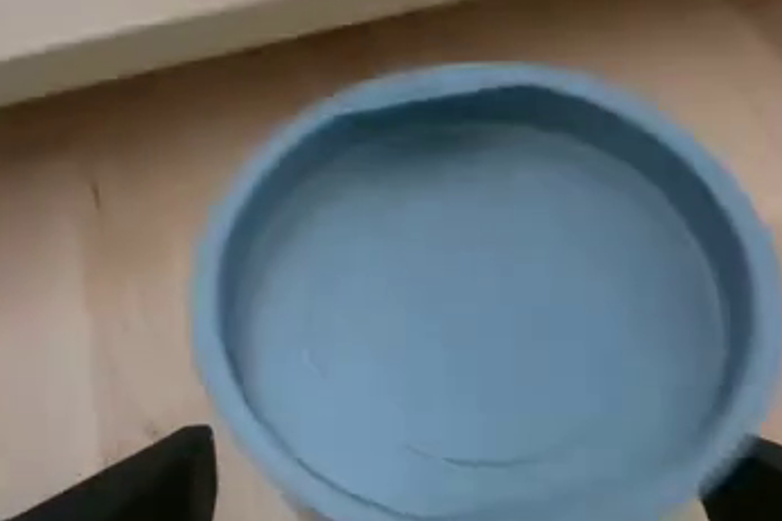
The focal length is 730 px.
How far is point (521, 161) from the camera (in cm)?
9.4
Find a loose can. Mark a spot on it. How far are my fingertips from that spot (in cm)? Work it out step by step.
Where the fingertips would meet: pixel (474, 451), depth ≈ 10.9 cm
Loose can: pixel (485, 346), depth ≈ 8.5 cm
Ahead = object depth - fingertip depth = 8.5 - 10.9 = -2.4 cm
Right of the fingertips ≈ -0.1 cm
Down from the fingertips ≈ -1.6 cm
Straight-line distance = √(ahead² + right² + down²) = √((-2.4)² + (-0.1)² + (-1.6)²) = 2.9 cm
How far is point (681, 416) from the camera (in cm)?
8.1
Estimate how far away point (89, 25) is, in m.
0.166
